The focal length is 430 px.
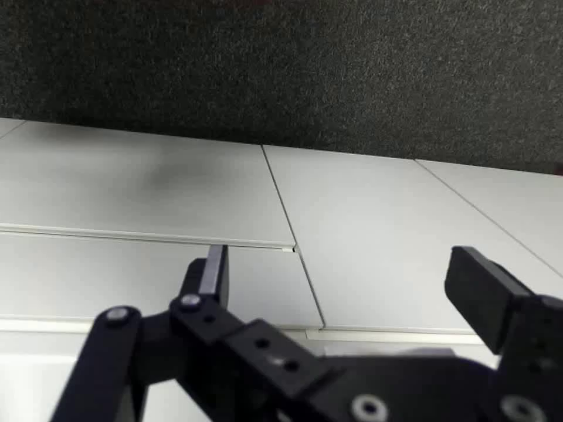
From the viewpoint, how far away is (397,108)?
0.95 m

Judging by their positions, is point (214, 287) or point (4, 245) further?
point (4, 245)

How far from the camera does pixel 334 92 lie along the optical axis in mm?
913

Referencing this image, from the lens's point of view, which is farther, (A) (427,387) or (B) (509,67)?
(B) (509,67)

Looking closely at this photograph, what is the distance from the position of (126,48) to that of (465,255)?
82.8 centimetres

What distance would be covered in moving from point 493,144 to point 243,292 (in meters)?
0.82

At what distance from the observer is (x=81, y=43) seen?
0.82m

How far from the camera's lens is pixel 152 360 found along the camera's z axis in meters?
0.11

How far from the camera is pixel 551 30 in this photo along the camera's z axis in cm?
89.9

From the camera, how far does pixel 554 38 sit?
90.9 centimetres

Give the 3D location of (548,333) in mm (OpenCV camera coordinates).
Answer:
(63, 29, 104)

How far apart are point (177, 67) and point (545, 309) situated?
0.84m

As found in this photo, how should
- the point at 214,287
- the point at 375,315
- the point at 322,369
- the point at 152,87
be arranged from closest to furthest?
1. the point at 322,369
2. the point at 214,287
3. the point at 375,315
4. the point at 152,87

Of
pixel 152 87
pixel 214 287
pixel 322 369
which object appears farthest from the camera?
pixel 152 87

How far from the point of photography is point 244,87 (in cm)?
88.7

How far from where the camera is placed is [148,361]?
0.354ft

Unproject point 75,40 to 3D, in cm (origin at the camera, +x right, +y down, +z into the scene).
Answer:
(-39.5, -32.8, 81.3)

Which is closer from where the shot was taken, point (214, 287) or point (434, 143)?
point (214, 287)

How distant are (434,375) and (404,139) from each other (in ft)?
3.13

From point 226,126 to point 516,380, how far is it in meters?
0.89

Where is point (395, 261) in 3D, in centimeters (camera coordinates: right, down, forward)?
(14.8, 6.6, 56.7)

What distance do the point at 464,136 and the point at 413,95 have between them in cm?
17.1

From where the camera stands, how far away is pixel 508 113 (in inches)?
38.82
